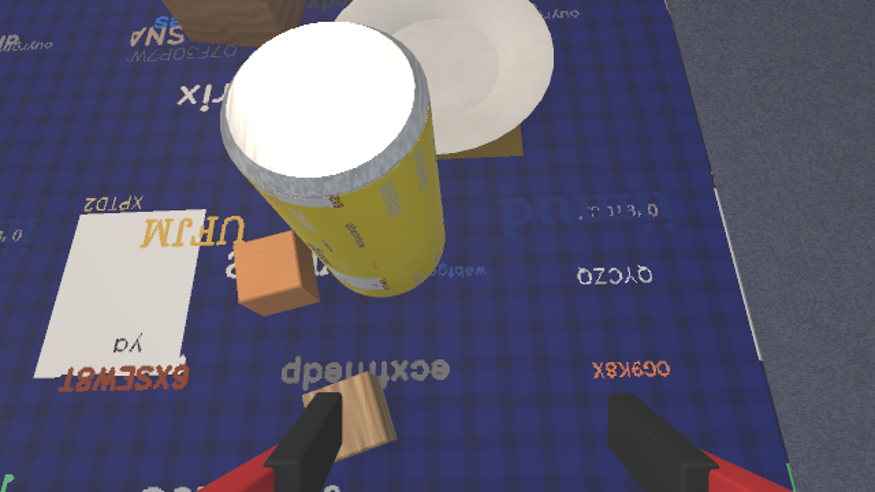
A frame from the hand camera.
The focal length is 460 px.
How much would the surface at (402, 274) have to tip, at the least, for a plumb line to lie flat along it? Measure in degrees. about 0 deg
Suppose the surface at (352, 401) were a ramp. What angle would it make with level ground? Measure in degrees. about 0 deg
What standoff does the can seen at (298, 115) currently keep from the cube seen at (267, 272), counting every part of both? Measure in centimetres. about 0.8 centimetres
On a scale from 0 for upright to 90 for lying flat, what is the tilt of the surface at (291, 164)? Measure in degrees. about 90 deg
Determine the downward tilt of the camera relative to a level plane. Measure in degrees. about 69 deg
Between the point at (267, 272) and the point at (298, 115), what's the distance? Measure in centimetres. about 10.4 centimetres
